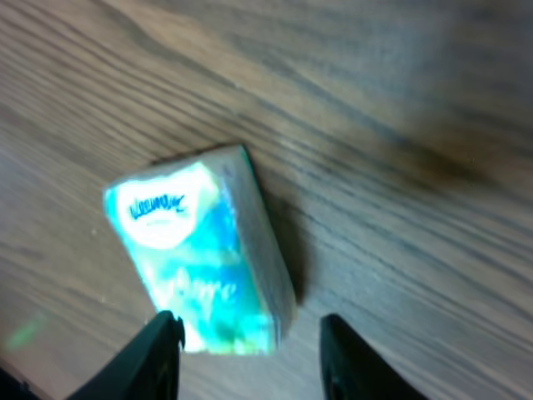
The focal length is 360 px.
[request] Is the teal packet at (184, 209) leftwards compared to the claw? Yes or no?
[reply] yes
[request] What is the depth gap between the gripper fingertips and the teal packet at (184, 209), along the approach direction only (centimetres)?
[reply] 3.1 centimetres from the fingertips.
